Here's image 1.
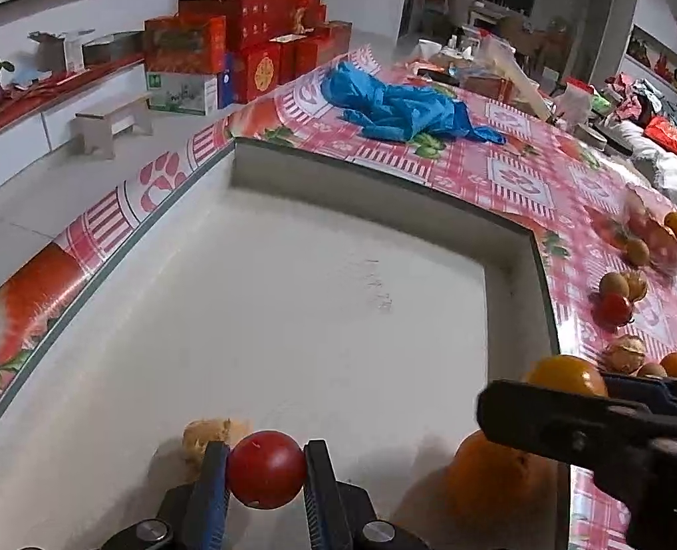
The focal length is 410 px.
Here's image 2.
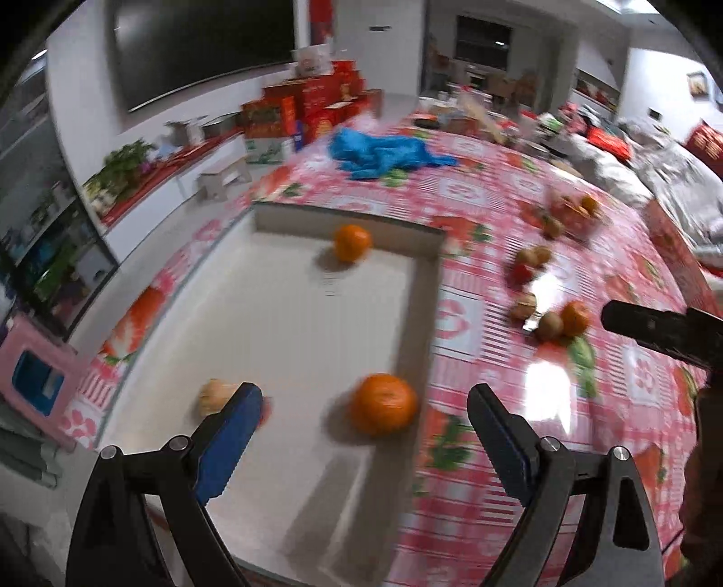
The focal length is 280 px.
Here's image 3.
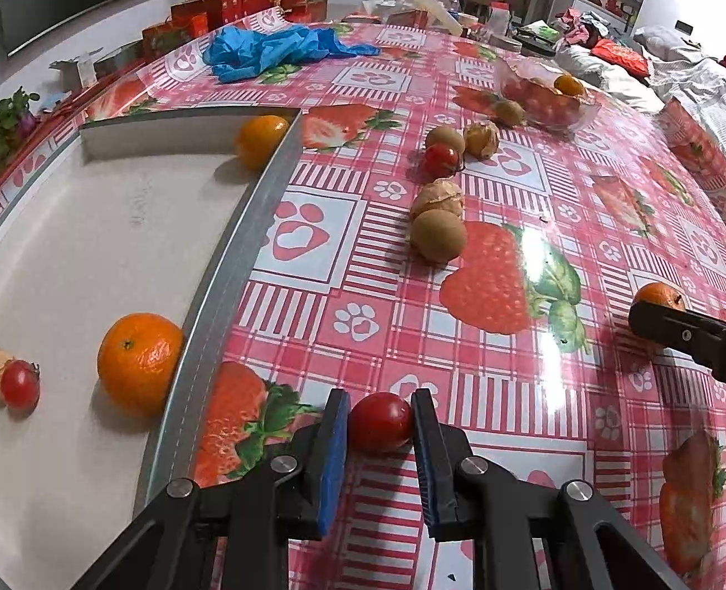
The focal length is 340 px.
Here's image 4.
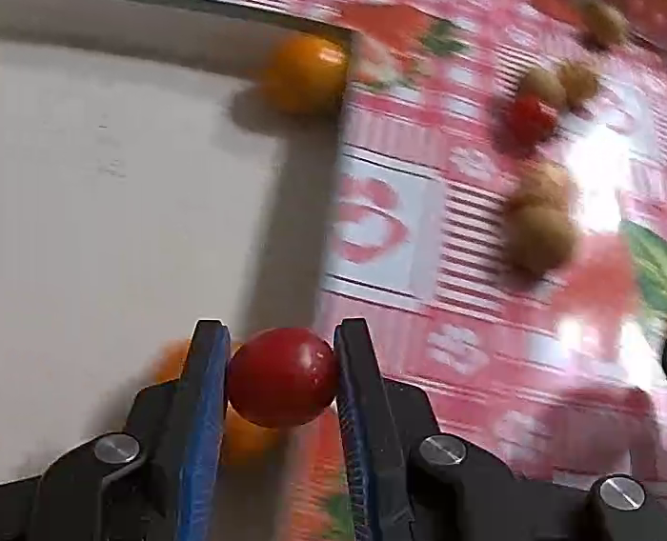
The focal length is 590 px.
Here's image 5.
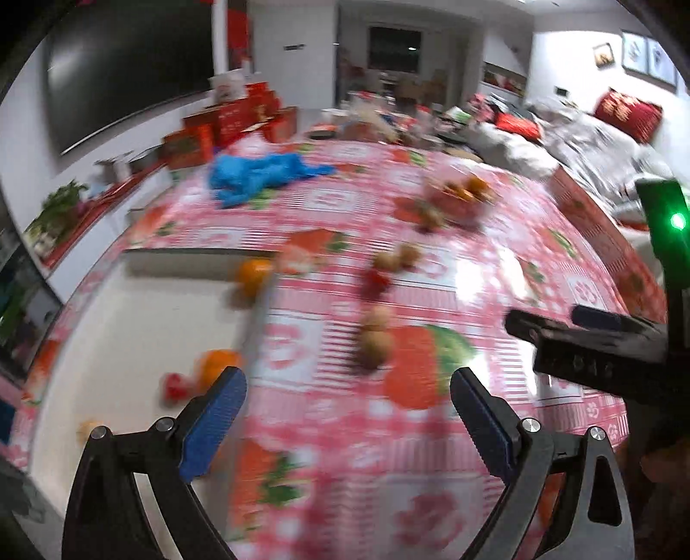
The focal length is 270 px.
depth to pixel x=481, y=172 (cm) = 51.4
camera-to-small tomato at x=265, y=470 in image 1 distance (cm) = 9.9
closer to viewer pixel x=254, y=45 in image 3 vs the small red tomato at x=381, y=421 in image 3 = small red tomato at x=381, y=421 in image 3
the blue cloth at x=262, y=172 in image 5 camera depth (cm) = 37.4
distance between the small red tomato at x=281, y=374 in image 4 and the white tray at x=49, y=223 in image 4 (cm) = 13.6
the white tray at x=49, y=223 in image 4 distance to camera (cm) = 20.4
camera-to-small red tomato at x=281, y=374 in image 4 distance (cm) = 11.6
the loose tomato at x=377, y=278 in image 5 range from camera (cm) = 24.1
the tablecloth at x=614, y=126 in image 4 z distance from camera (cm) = 29.8
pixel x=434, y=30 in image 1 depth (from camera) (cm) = 457.2
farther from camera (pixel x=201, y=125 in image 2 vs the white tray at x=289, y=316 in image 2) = pixel x=201, y=125 in image 2
